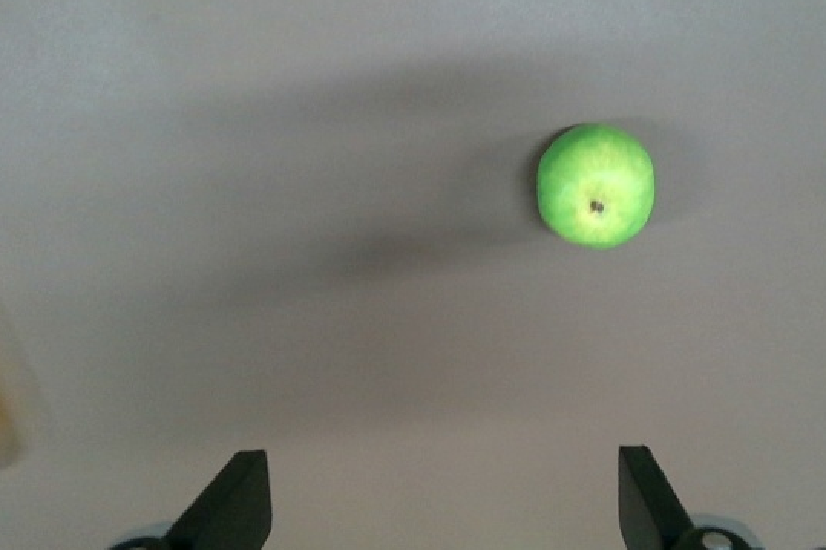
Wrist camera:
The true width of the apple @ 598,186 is 76 millimetres.
